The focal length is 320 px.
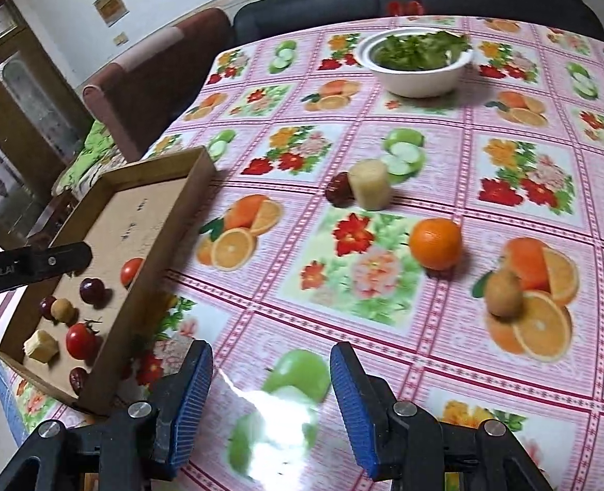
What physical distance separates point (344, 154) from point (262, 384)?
23.0 cm

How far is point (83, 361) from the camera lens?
231 mm

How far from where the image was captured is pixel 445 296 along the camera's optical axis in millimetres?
189

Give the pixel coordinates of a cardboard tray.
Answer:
(163, 221)

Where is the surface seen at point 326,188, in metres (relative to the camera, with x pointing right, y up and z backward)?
(0.021, 0.048, -0.266)

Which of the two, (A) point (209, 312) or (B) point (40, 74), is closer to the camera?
(A) point (209, 312)

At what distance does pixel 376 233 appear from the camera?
23.8 centimetres

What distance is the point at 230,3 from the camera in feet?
4.929

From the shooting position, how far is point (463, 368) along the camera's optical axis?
156mm

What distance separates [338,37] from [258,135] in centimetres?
25.3

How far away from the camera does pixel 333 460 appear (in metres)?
0.143

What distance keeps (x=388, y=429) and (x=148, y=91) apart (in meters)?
1.597

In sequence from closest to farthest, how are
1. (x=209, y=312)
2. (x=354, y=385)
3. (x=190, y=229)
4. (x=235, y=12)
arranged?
(x=354, y=385) → (x=209, y=312) → (x=190, y=229) → (x=235, y=12)

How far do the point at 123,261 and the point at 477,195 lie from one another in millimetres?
349

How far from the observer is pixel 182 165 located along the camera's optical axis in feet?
1.211

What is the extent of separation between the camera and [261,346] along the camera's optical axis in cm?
20.5

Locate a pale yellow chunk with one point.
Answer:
(370, 178)

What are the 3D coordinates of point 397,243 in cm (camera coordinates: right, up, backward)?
(7.0, 0.2, -22.7)

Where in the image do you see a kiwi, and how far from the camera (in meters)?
(504, 295), 0.155 meters

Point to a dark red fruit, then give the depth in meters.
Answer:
(338,190), 0.261 meters

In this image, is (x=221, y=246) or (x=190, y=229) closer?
(x=221, y=246)
